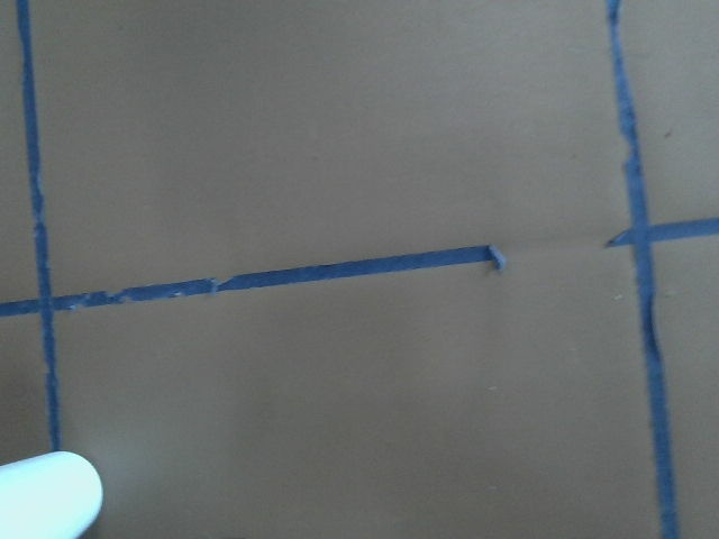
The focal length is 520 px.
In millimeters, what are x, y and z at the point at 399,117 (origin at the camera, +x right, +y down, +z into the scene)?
(25, -97, 335)

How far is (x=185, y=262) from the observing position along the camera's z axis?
35.3cm

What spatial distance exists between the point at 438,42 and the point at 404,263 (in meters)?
0.144

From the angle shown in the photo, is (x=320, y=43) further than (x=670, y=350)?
Yes

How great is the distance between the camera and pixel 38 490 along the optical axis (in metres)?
0.307

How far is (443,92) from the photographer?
332mm

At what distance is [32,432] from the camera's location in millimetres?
366

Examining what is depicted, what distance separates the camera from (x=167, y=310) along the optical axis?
35.4 centimetres

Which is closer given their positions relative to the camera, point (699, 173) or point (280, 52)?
point (699, 173)

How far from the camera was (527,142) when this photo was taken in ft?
1.061

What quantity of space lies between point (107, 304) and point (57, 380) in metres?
0.065

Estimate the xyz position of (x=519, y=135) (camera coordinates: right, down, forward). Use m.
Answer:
(0.099, -0.083, 0.324)

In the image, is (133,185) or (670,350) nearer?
(670,350)

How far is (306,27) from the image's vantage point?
1.134ft

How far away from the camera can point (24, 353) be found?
1.208ft

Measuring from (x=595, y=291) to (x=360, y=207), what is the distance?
155 millimetres

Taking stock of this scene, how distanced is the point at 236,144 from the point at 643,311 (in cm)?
27.9

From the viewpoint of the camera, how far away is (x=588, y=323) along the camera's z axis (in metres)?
0.316

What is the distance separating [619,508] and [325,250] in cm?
23.8

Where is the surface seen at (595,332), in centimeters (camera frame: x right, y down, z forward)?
(14.3, 4.0, 31.5)

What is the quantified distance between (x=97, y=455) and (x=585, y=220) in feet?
1.179
